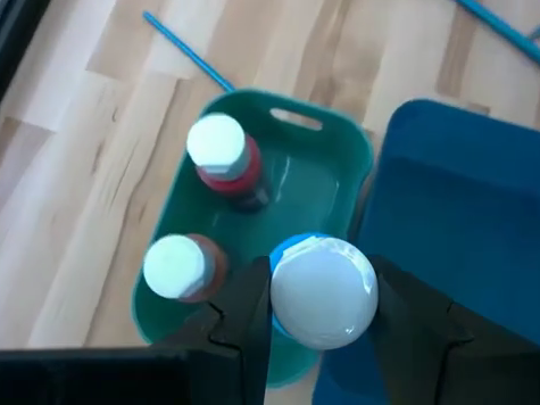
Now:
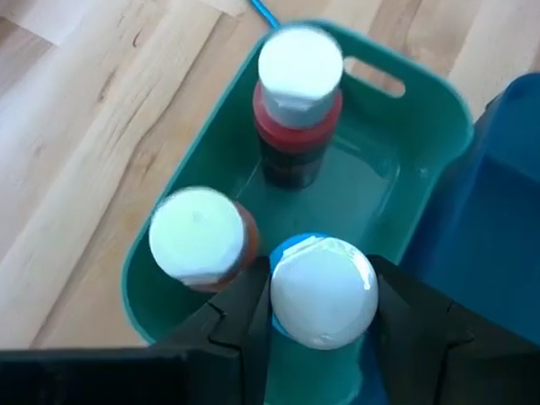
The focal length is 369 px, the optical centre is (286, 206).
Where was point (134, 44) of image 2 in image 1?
[114, 119]
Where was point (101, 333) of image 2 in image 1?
hidden
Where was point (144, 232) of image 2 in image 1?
[141, 270]
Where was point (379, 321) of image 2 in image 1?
on the gripper
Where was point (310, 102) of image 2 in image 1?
[227, 167]
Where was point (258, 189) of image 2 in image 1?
[228, 218]
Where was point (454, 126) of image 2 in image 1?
[361, 150]
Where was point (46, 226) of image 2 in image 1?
[70, 275]
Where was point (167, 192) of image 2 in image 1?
[153, 239]
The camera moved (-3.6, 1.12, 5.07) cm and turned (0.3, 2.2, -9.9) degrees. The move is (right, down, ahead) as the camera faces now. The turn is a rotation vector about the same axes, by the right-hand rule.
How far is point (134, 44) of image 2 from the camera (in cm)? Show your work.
In image 1: (114, 119)
Lens distortion: small
Without the rotation = (114, 119) rotated by (-0.3, -2.2, 9.9) degrees = (115, 90)
Parallax in y = 90 - 44 = 46 px
Pixels from centre = 90 - 206 = -116 px
Depth = (focal length × move down - pixels from centre × move ahead) / parallax = (369 × 1.12 - (-116) × 5.07) / 46 = (413.28 - (-588.12)) / 46 = 1001.4 / 46 = 21.8 cm
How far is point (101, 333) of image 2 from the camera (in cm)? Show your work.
In image 1: hidden, so can't triangulate
Depth ≈ 19.4 cm
